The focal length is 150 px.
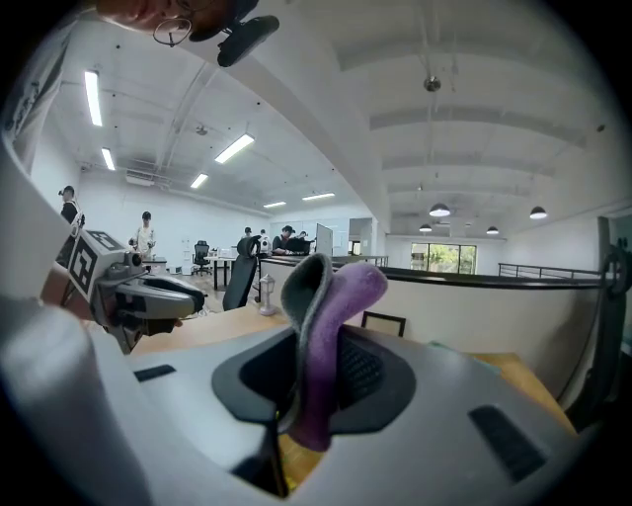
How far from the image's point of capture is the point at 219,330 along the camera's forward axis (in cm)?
45.0

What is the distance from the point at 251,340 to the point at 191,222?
5.827m

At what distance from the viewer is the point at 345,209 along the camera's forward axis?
16.467 feet

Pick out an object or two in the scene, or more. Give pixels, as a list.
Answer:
- white ceiling (474,80)

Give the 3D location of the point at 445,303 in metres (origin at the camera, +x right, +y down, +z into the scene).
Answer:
(0.423, 0.179, 0.378)

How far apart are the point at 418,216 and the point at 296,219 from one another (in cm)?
479.9

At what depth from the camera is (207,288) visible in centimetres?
294.0

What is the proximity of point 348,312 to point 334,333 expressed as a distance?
0.050 ft

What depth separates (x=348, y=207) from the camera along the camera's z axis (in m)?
4.993

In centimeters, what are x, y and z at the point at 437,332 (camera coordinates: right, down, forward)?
(41.0, 28.2, 37.9)

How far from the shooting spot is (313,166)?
3.803m

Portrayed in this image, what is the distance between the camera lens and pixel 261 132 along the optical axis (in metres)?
2.582

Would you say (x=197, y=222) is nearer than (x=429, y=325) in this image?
No

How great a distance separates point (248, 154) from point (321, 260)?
4.355m

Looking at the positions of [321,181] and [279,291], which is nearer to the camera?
[279,291]

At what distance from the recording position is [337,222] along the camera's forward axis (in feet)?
16.796

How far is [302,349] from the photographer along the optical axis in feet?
0.269
